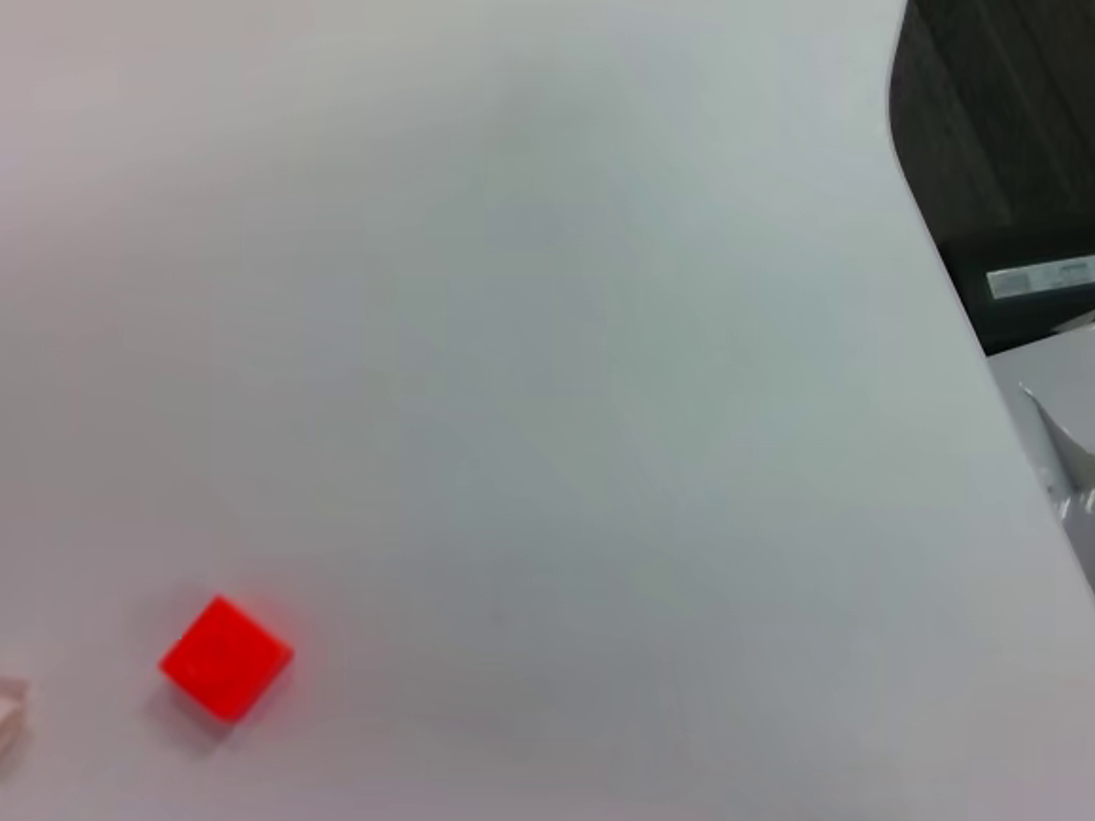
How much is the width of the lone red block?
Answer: 1.6 centimetres.
